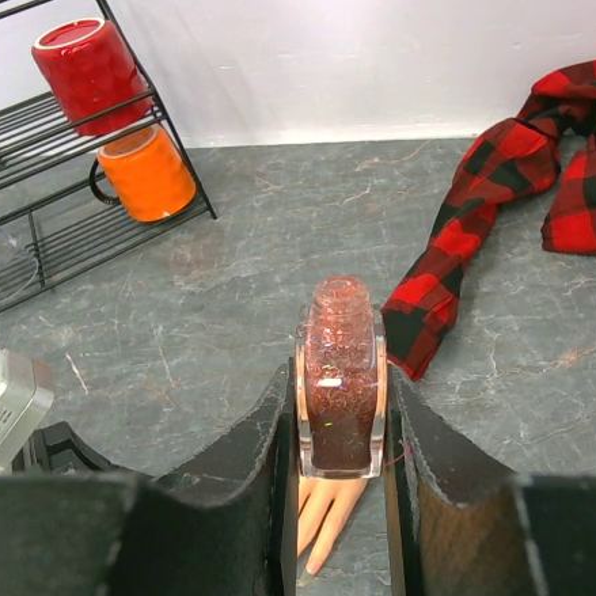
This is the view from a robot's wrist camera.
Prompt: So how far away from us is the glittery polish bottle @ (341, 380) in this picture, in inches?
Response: About 4.4 in from the camera.

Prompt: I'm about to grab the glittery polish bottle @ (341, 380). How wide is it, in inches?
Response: Just about 0.7 in.

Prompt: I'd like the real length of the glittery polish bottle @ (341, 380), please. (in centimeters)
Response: That's around 4.7 cm.

